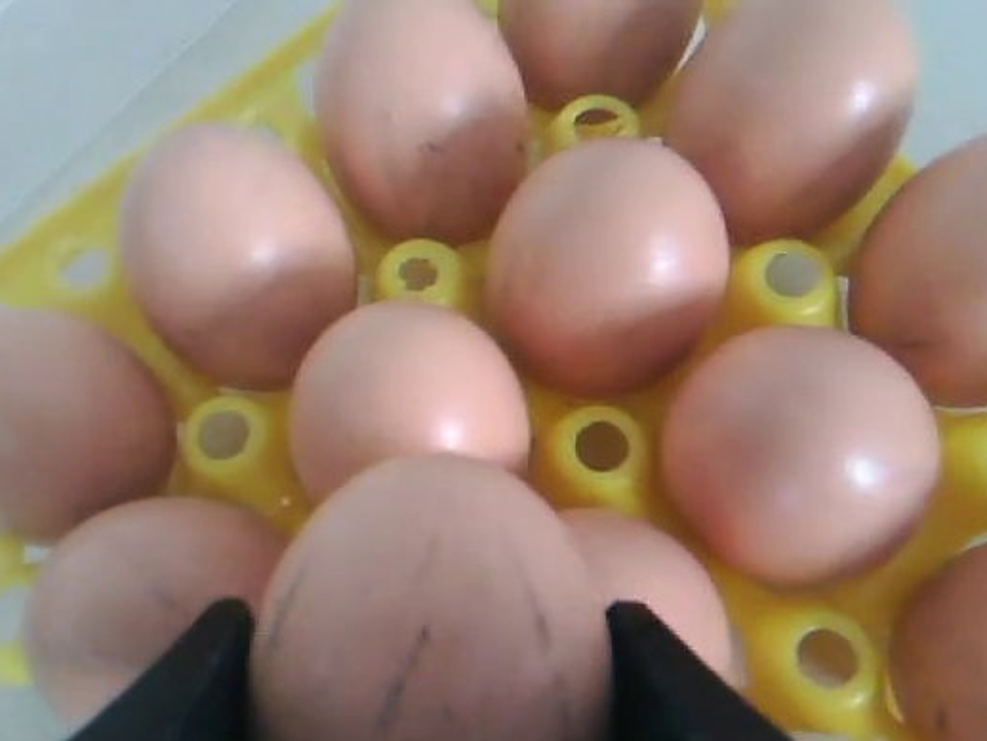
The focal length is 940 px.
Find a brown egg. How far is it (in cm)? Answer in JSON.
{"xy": [429, 658], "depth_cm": 9.1}
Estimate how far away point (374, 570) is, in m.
0.095
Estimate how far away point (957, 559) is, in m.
0.150
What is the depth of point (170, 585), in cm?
14.1
